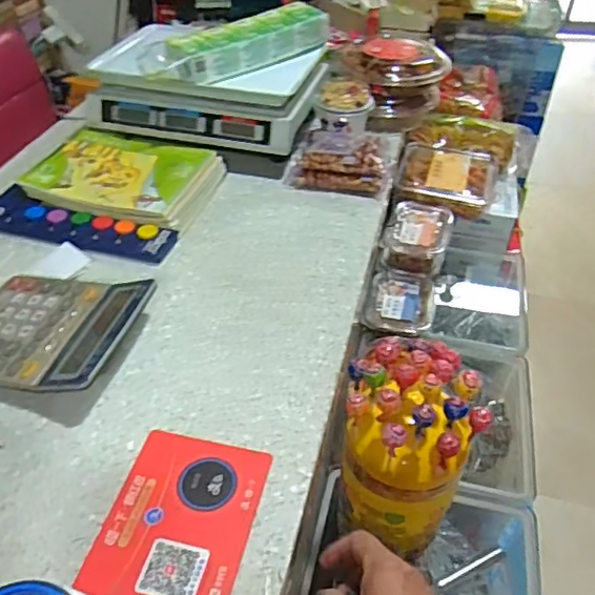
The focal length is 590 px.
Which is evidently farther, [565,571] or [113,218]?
[565,571]

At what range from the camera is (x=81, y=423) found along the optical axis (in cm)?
57.3

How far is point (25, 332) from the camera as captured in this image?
2.080 ft

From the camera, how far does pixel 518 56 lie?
6.106 feet

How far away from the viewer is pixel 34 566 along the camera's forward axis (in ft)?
1.533

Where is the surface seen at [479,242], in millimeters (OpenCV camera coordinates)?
(425, -129, 1380)

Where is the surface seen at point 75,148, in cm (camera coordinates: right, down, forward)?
(-34.7, -23.2, 92.5)

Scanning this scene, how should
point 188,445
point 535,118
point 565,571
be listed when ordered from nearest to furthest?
point 188,445 → point 565,571 → point 535,118

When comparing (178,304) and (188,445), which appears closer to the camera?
(188,445)

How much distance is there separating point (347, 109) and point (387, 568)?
72.9 centimetres

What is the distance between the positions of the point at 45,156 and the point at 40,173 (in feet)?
0.271

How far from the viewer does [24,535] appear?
0.488 meters

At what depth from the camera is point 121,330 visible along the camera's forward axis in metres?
0.602

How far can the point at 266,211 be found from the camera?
33.69 inches

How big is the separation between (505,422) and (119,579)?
2.532 ft

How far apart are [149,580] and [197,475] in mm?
95

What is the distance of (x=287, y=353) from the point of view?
0.643 meters

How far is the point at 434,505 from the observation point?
2.270 feet

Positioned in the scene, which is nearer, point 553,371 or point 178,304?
point 178,304

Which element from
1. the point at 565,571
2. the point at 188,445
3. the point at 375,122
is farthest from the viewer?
the point at 565,571

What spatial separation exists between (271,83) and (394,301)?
1.432 ft

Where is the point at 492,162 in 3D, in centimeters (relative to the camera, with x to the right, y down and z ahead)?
(45.2, -31.3, 137.4)

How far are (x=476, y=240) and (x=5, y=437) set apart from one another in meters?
1.106
